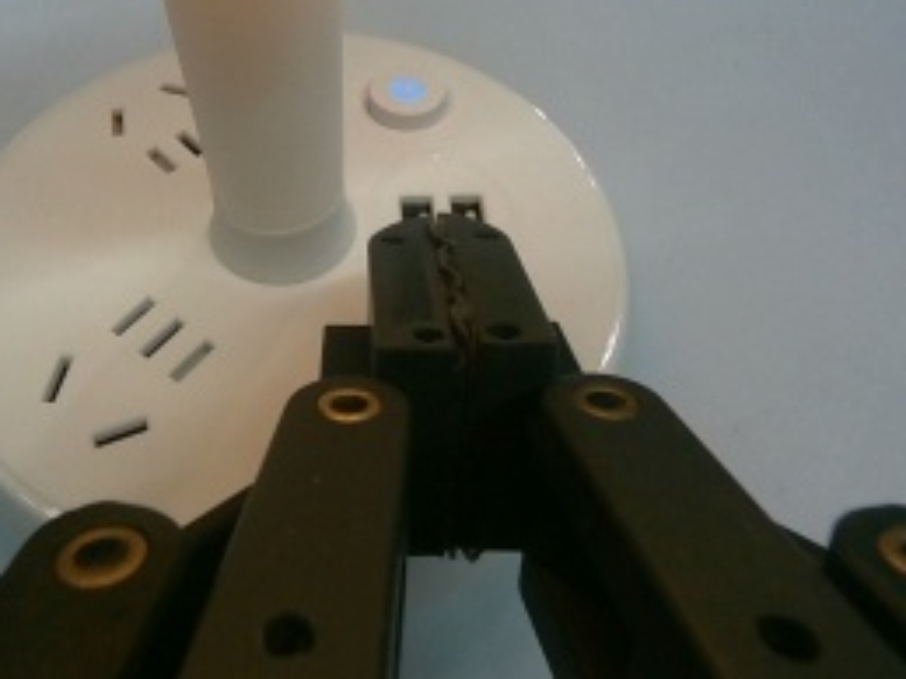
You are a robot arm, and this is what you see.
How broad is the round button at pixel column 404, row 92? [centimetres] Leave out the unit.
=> 1.5
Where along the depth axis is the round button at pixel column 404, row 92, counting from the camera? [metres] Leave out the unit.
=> 0.146
